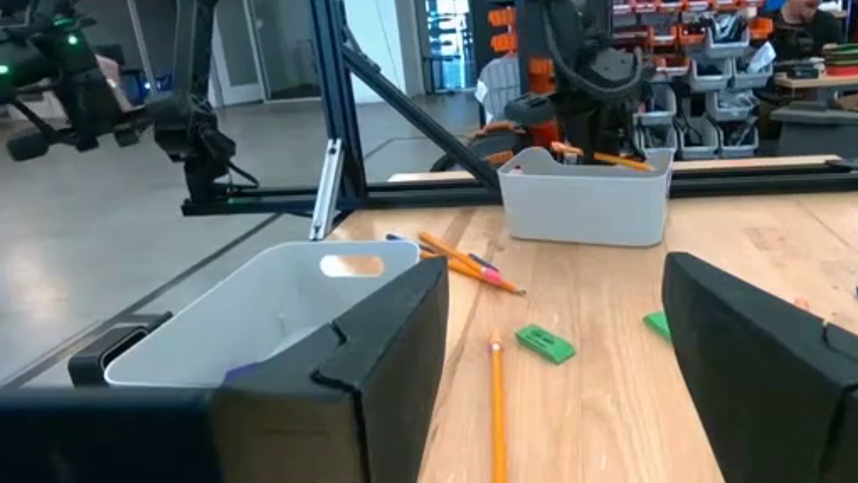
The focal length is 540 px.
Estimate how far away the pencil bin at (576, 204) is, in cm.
58.3
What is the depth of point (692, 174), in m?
0.785
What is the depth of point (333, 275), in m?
0.466
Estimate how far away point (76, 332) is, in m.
2.222
